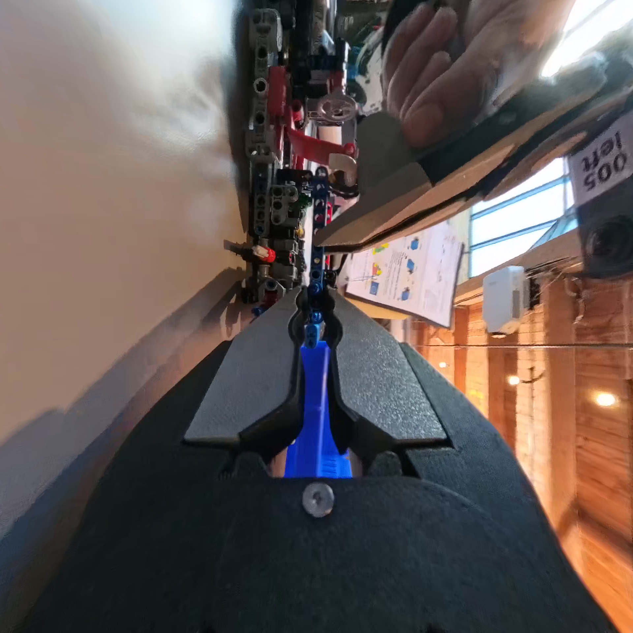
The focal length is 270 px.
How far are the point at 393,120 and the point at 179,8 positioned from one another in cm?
10.1

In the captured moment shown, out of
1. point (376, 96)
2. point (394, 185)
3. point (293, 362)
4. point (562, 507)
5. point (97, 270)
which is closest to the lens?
point (97, 270)

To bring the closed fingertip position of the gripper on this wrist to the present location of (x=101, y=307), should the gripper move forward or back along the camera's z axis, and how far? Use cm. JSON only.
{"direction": "back", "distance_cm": 8.9}

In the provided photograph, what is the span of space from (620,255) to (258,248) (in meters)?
0.186

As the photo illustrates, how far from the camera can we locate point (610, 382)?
102.83 inches

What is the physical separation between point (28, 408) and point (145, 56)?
0.092 meters

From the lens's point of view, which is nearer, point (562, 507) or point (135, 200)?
point (135, 200)

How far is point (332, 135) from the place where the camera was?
1.367 feet

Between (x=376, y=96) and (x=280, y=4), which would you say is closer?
(x=280, y=4)

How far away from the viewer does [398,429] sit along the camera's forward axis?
0.217 ft

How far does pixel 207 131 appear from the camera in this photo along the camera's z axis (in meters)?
0.107

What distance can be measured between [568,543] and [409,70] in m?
4.539

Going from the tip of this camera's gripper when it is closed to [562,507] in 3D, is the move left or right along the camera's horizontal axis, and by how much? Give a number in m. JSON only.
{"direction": "right", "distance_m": 2.674}

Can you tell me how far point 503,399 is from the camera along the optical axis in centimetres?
418.5

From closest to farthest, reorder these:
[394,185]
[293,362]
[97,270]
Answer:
[97,270] < [293,362] < [394,185]

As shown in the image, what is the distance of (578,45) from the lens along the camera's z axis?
359.5 centimetres

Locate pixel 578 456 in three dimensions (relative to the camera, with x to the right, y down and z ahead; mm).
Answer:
(2859, 1524, 2898)

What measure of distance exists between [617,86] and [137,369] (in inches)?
8.42

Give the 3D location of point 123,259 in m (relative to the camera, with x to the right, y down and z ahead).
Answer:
(-0.051, -0.015, 0.070)

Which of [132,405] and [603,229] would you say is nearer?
[132,405]

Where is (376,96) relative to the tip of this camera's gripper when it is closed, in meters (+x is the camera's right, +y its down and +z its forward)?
(0.151, -0.535, 0.509)

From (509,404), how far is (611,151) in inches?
197.11

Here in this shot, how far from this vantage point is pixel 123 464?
59 mm

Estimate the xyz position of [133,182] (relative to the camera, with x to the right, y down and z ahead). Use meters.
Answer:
(-0.049, -0.036, 0.072)

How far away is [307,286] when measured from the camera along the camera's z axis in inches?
5.70

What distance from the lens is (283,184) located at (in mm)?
157

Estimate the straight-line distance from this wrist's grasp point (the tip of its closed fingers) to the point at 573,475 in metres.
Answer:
4.298
